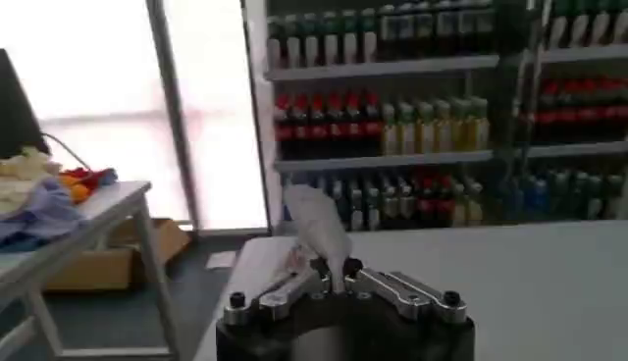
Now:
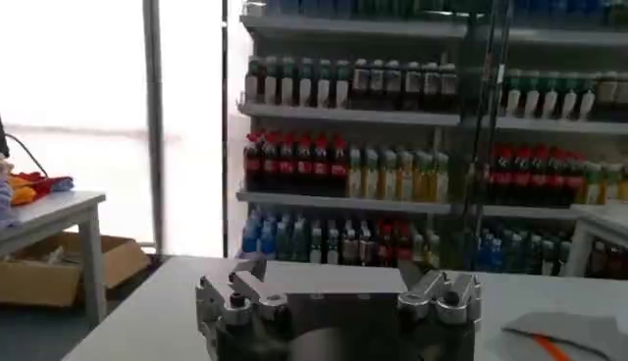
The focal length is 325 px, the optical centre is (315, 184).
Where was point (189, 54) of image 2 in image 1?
[196, 23]
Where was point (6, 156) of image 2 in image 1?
[49, 155]
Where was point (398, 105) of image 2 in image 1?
[431, 51]
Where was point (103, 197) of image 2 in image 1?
[149, 186]
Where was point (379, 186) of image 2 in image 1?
[416, 140]
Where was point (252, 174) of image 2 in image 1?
[285, 142]
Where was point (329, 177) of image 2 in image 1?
[363, 136]
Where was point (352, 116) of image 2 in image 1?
[383, 69]
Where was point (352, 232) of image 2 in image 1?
[392, 190]
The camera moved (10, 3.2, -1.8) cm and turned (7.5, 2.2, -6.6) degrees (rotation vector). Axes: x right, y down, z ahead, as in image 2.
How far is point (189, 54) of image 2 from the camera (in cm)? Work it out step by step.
Same point in image 1: (196, 23)
Lens distortion: small
With the camera's turn undone = (196, 23) rotated by (-7.5, -2.2, 6.6) degrees = (205, 59)
Shift in x = 205 - 189 = 16 px
Pixels from centre = 205 - 315 = -110 px
Depth = (focal length · move right - pixels from centre · move ahead) / shift = (325 · 10 - (-110) · (-1.8)) / 16 = (3250 - 198) / 16 = 3052 / 16 = 190.8 cm
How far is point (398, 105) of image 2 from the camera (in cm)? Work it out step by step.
Same point in image 1: (431, 51)
Lens distortion: small
With the camera's turn undone = (431, 51) rotated by (-7.5, -2.2, 6.6) degrees = (424, 112)
Shift in x = 424 - 398 = 26 px
Pixels from centre = 424 - 315 = 109 px
Depth = (focal length · move right - pixels from centre · move ahead) / shift = (325 · 10 - 109 · (-1.8)) / 26 = (3250 - (-196.2)) / 26 = 3446.2 / 26 = 132.5 cm
